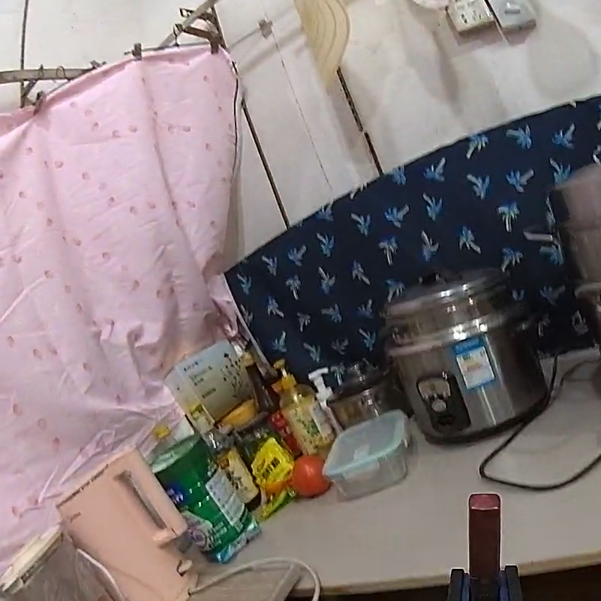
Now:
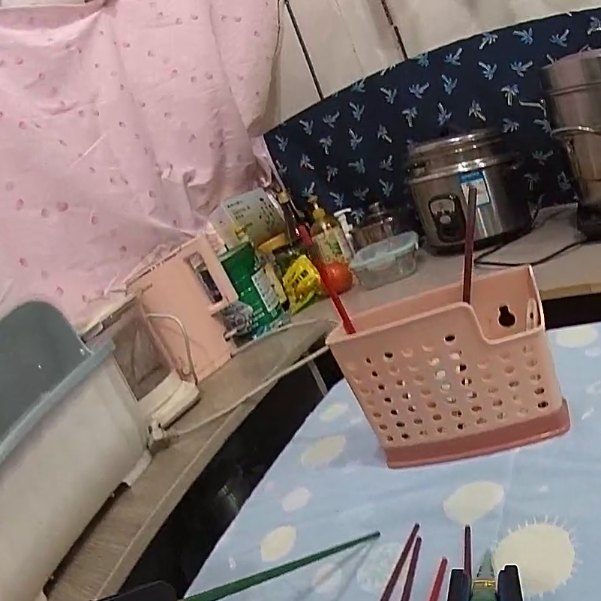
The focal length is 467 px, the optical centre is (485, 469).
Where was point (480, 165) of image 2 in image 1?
[480, 328]
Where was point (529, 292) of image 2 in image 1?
out of view
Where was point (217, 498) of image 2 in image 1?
out of view
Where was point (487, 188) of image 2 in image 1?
[491, 360]
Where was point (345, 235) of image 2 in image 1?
[322, 407]
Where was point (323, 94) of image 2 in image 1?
[288, 221]
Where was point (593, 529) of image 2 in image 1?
out of view
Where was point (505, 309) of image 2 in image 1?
out of view
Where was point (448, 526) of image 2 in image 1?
out of view
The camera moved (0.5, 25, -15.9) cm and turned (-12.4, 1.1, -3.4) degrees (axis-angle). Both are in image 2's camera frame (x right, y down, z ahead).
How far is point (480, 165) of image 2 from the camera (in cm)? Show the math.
In image 1: (480, 328)
Lens distortion: too large to triangulate
Depth by eye ≈ 79.1 cm
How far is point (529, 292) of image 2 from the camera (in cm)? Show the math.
In image 1: out of view, so can't triangulate
Depth by eye ≈ 39.4 cm
